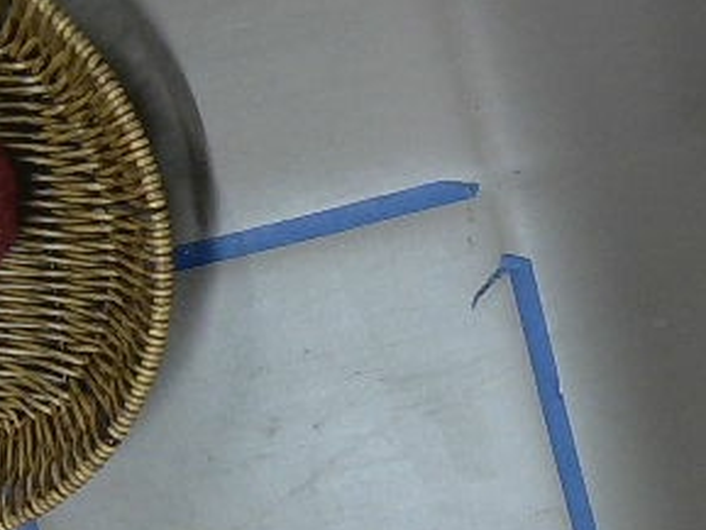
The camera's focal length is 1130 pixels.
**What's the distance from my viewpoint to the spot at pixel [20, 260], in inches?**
Somewhere near 19.3 inches.

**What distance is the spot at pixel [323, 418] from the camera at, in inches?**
19.1 inches or so.

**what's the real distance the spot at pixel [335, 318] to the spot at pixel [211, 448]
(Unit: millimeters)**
80 millimeters

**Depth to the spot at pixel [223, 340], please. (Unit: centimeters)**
Estimated at 48.7 centimeters.

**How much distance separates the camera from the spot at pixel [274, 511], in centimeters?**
Approximately 49.6 centimeters.

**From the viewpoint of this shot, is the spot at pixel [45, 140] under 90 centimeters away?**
Yes.

